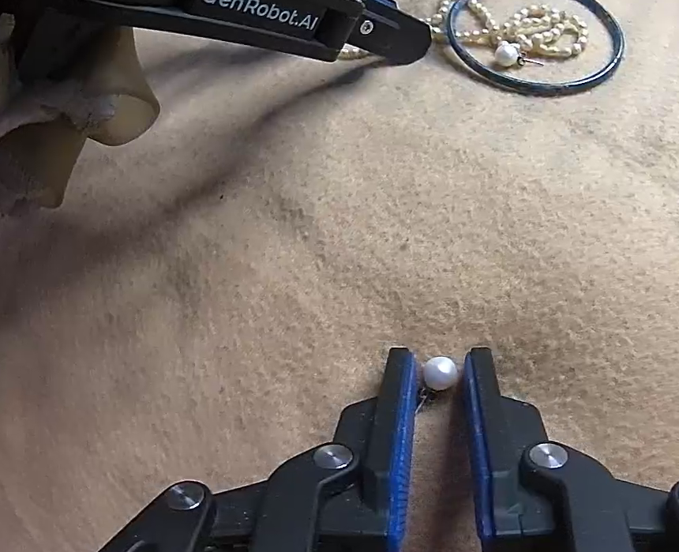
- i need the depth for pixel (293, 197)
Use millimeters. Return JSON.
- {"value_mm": 153}
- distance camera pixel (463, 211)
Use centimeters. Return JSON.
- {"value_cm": 13.7}
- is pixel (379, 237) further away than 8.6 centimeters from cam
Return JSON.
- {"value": true}
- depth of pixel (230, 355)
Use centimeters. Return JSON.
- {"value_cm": 13.8}
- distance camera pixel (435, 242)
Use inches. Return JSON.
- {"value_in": 5.3}
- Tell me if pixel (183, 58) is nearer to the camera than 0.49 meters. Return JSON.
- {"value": true}
